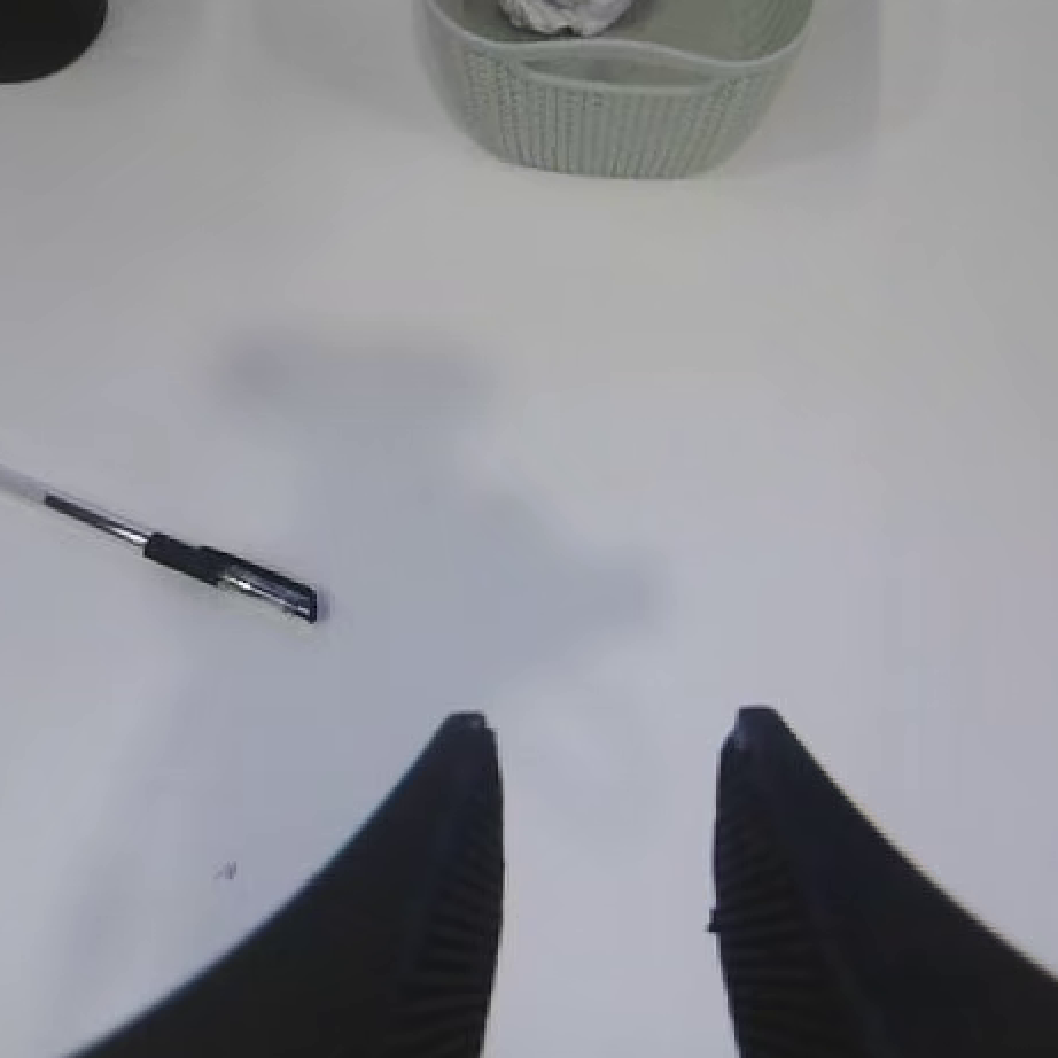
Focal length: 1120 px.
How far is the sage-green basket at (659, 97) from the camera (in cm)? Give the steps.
Actual size ≈ 13.0 cm
Opposite edges: (446, 89), (776, 89)
Size in the image = 776 - 446 = 330 px
Distance from the camera = focal length × actual size / size in the image = 1120 × 13.0 / 330 = 44.1 cm
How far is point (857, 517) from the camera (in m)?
0.453
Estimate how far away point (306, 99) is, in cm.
49.4
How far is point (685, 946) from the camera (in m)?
0.397
